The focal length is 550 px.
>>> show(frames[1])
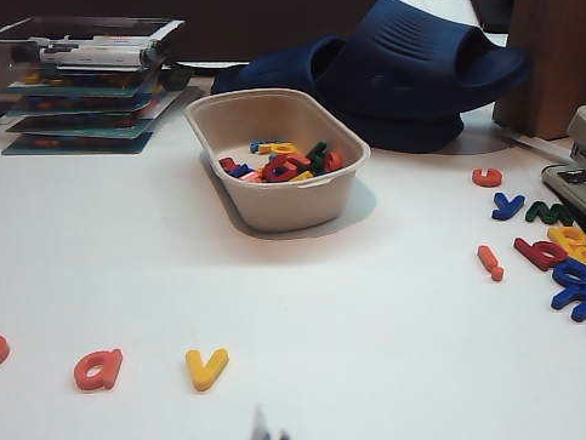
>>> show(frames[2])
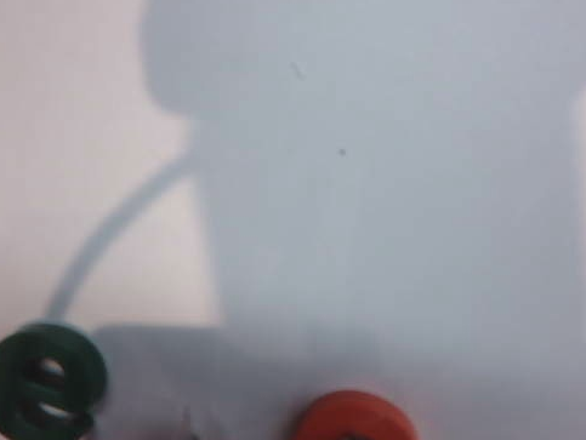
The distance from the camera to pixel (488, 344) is 10 cm.
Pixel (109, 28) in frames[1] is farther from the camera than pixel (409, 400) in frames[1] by 34 cm.
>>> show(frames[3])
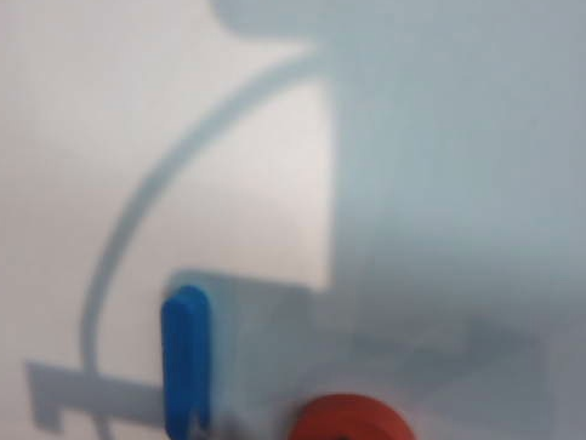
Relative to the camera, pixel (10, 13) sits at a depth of 10 cm.
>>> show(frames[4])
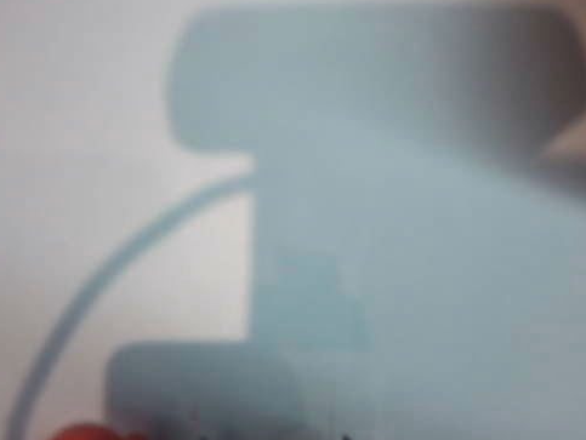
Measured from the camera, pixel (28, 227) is 12 cm away.
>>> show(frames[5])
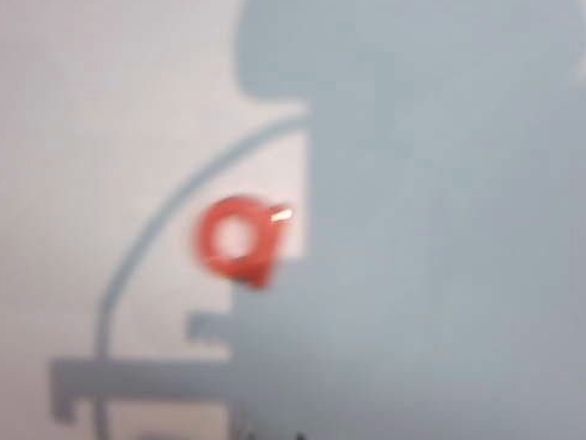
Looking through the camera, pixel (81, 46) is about 14 cm away.
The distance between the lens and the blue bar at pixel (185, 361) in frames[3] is 10 cm.
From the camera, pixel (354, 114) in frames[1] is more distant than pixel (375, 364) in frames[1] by 22 cm.
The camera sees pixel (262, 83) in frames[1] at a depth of 56 cm.
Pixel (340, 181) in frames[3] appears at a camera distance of 9 cm.
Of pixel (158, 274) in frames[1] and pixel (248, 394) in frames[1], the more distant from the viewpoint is pixel (158, 274) in frames[1].
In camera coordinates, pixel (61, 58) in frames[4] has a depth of 11 cm.
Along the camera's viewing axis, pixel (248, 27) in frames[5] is 14 cm out.
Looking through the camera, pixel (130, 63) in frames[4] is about 11 cm away.
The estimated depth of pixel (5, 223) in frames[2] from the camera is 11 cm.
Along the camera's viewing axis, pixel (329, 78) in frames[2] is 10 cm out.
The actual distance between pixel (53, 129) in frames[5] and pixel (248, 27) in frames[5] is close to 6 cm.
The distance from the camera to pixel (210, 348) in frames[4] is 11 cm.
